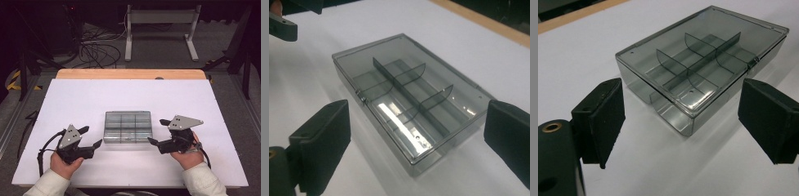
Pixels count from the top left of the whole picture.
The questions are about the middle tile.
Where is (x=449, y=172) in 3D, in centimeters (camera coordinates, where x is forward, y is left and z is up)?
(19.0, -5.4, -8.0)

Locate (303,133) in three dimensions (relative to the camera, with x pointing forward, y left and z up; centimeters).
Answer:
(6.4, 3.5, -1.3)

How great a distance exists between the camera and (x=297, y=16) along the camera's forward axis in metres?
0.442

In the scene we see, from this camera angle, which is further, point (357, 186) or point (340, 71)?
point (340, 71)

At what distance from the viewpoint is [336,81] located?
11.14 inches

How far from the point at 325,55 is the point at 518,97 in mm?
336

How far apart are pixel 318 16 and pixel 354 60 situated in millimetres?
269

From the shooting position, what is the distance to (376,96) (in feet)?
0.850

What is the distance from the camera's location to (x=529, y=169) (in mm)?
69

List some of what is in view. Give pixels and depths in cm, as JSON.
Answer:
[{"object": "box", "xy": [409, 81], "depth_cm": 28.4}]

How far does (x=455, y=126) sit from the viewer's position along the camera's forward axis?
226mm

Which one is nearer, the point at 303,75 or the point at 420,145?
the point at 420,145

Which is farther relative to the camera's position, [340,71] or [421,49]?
[421,49]

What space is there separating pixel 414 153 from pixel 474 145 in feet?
0.242

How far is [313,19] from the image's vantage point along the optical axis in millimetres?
427

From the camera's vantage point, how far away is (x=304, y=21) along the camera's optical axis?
42.4 centimetres

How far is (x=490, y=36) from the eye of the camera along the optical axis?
15.35 inches

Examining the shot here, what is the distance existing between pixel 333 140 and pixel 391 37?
0.244 meters
